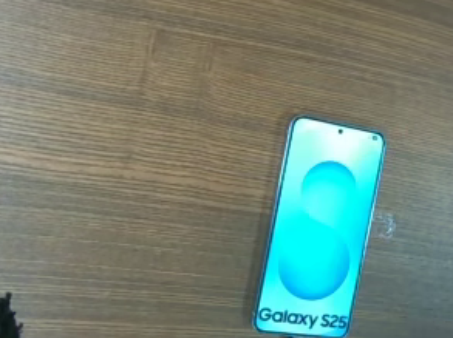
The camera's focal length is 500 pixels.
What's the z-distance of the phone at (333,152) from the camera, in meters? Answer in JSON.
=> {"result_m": 0.339}
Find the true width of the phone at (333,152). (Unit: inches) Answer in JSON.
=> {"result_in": 2.7}
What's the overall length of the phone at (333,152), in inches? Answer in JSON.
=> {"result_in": 5.7}
